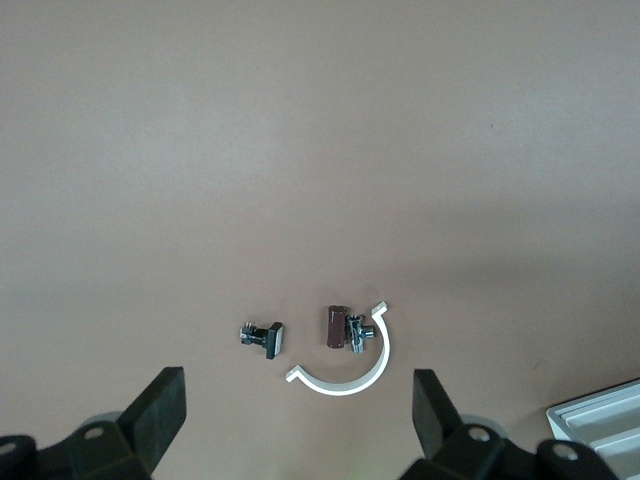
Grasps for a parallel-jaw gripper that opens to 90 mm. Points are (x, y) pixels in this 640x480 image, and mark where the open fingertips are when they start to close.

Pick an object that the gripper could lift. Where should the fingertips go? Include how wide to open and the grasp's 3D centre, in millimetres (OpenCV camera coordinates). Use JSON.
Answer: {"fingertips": [[353, 370], [372, 388]], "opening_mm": 43, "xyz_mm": [65, 219, 625]}

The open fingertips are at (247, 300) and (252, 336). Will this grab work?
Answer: No

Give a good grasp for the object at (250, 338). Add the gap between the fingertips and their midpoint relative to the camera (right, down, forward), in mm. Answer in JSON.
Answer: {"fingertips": [[236, 338], [287, 338]], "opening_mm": 82, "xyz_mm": [-97, 150, 616]}

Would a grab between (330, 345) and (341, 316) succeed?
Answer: No

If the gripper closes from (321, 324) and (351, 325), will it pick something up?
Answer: Yes

